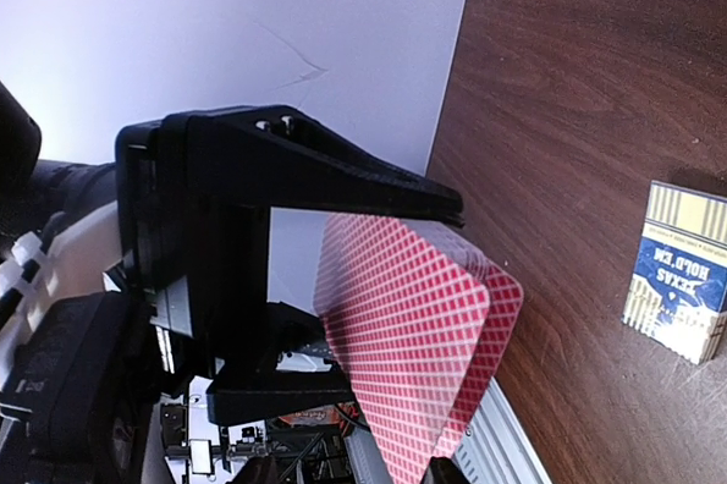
(1) If you stood in front of the camera looking at it, would the striped yellow-and-blue card box at column 676, row 303 be on your left?
Solution: Yes
(2) Which half, top or bottom, does the striped yellow-and-blue card box at column 676, row 303 occupy after the frame is given a three-quarter turn clockwise?
Solution: Top
